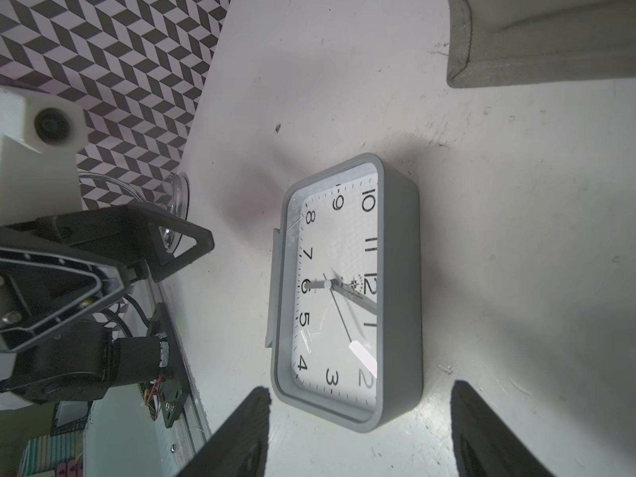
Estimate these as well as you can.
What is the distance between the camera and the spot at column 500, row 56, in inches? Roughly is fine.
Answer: 6
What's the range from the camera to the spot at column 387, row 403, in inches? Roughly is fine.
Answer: 5
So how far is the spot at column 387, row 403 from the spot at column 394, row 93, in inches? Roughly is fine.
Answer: 8
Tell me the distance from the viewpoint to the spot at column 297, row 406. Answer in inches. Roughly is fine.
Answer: 6
